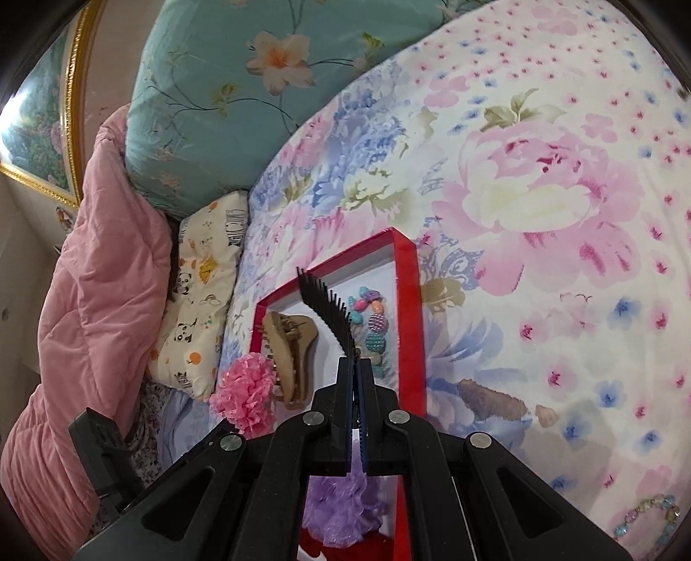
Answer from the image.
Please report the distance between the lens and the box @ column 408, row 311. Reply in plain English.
Depth: 15.9 centimeters.
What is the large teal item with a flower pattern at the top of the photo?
It looks like a pillow.
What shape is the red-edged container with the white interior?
Rectangular
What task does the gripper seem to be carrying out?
It seems to be placing a black toothed hair accessory into a box or picking it up from there.
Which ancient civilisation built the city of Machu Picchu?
The Inca civilisation built Machu Picchu.
